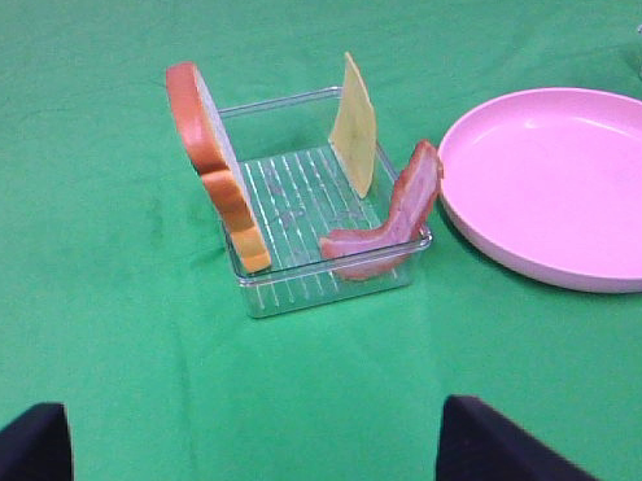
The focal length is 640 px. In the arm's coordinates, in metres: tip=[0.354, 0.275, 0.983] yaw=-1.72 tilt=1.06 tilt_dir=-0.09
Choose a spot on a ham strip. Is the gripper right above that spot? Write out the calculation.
Ham strip: at (397, 214)
Spot straight below the gripper: below the image
Offset right in the image ≈ 0.089 m
Offset up in the image ≈ 0.268 m
Image right, in the arm's axes = (cos(yaw), sin(yaw)) = (cos(-1.72), sin(-1.72)) = (-0.149, -0.989)
Image up, in the arm's axes = (-sin(yaw), cos(yaw)) = (0.989, -0.149)
Move = offset right * image right + offset up * image up = 0.089 * (-0.149, -0.989) + 0.268 * (0.989, -0.149) = (0.252, -0.128) m
New position = tip + move = (0.354, 0.275) + (0.252, -0.128) = (0.606, 0.147) m
Length of the move = sqrt(0.252^2 + (-0.128)^2) = 0.283 m
Lined up (within 0.02 m)? 0.283 >= 0.02, so no
